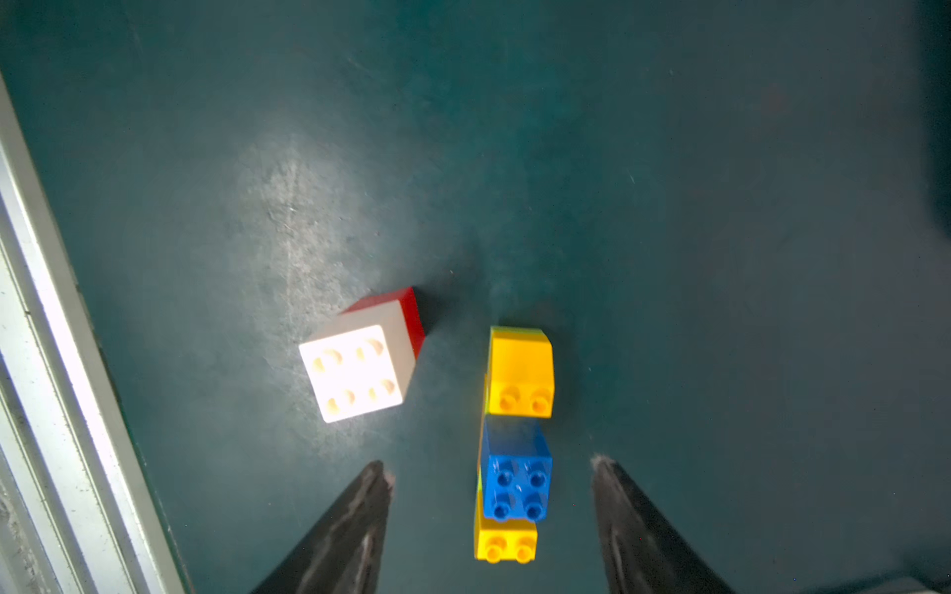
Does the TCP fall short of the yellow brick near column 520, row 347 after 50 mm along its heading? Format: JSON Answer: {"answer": true}
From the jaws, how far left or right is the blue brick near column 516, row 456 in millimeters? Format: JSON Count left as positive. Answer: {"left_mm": -14}
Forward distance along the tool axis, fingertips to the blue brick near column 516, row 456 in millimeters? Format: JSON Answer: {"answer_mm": 51}
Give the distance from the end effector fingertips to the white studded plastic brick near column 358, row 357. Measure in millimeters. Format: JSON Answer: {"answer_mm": 66}
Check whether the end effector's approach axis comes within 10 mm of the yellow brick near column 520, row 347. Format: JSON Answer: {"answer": false}
